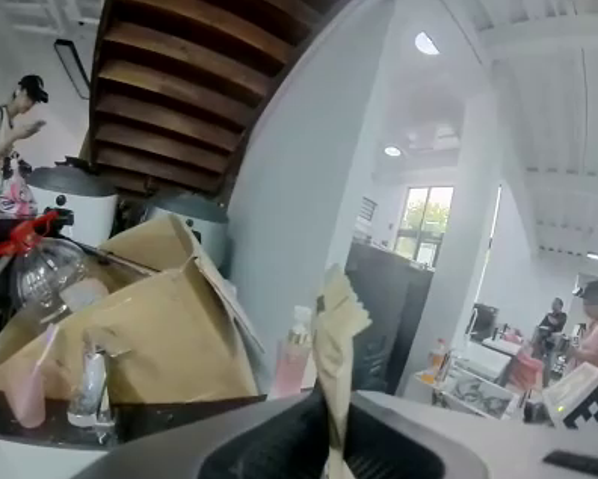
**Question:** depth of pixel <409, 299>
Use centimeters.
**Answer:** ~127.0 centimeters

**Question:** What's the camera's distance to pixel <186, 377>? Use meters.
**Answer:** ~0.397 meters

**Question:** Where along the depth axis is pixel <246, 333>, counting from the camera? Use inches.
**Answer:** ~17.0 inches

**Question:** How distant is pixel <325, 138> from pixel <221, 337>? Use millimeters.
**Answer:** ~999 millimeters

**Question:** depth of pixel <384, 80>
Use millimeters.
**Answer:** ~904 millimeters

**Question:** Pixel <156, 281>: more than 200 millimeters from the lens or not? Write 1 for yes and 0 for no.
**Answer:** 1

